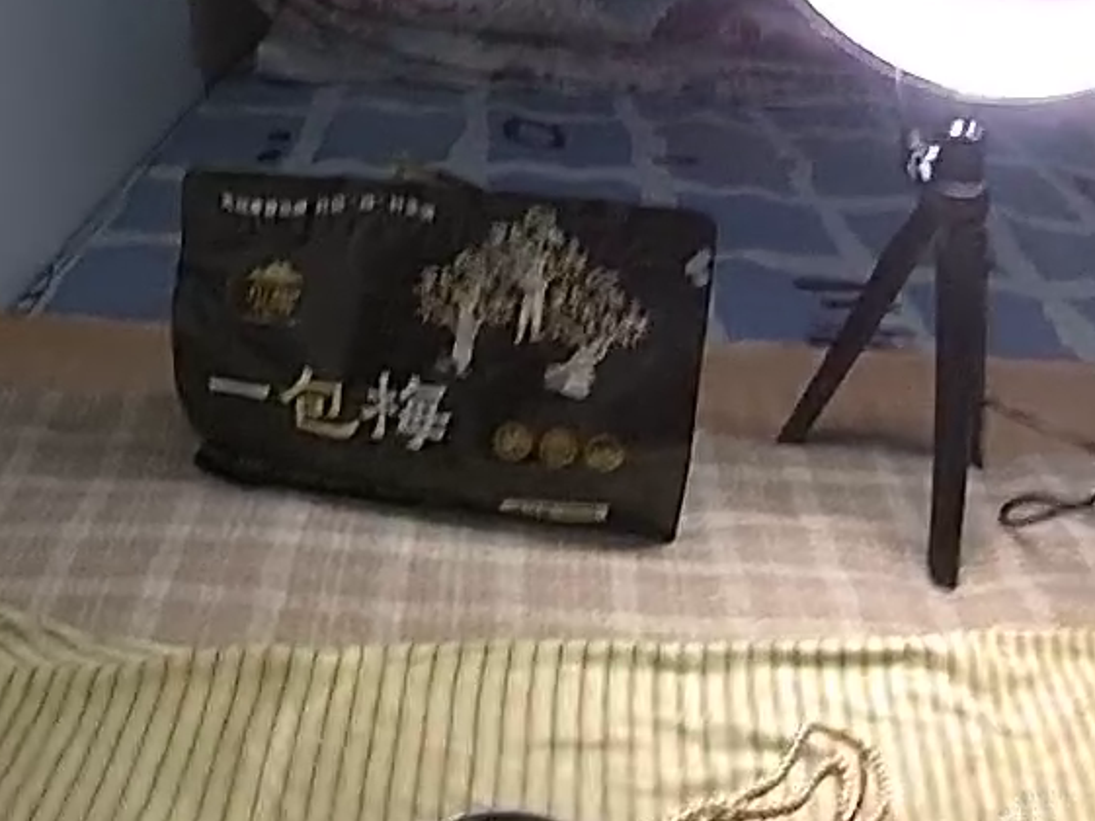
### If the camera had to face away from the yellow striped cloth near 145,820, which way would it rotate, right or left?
Right.

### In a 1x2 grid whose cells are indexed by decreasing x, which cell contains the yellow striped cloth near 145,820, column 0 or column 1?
Column 1.

